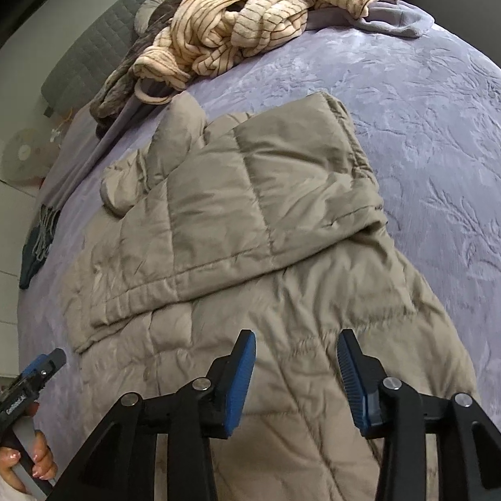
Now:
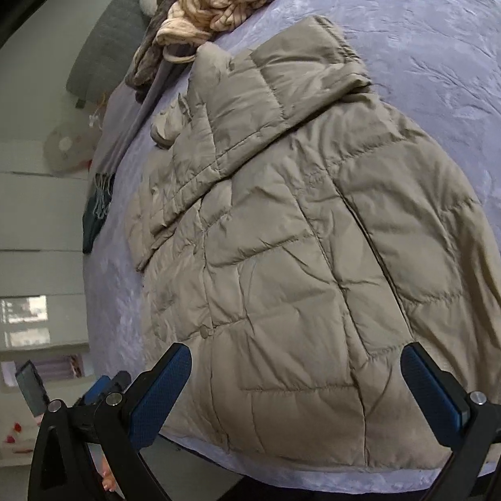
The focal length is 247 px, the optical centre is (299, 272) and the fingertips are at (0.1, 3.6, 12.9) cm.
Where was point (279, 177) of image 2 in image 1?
[258, 333]
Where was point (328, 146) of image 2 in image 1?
[326, 309]
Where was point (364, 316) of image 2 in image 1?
[351, 490]
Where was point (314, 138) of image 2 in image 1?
[309, 293]
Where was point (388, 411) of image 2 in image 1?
out of view
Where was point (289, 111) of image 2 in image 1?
[279, 243]
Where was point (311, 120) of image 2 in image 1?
[307, 261]
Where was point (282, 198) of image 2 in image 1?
[261, 362]
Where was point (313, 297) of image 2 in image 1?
[298, 472]
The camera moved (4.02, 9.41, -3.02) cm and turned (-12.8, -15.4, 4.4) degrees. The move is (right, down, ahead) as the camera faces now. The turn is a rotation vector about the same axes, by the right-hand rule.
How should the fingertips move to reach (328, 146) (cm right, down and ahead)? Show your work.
In image 1: (326, 309)
Lens distortion: too large to triangulate
Depth by eye ≈ 19.4 cm
Right of the camera ≈ 2.5 cm
Down from the camera ≈ -10.9 cm
Offset = (right, down, depth) - fingertips = (2.5, -10.9, 19.4) - (0.1, 3.6, 12.9) = (2.4, -14.5, 6.5) cm
Would closing now pinch that exact spot? no
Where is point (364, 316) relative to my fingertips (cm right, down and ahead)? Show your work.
In image 1: (351, 490)
Lens distortion: too large to triangulate
Depth by eye ≈ 17.3 cm
Right of the camera ≈ 4.7 cm
Down from the camera ≈ 3.2 cm
Offset = (right, down, depth) - fingertips = (4.7, 3.2, 17.3) - (0.1, 3.6, 12.9) = (4.6, -0.4, 4.4) cm
Would closing now pinch that exact spot? no
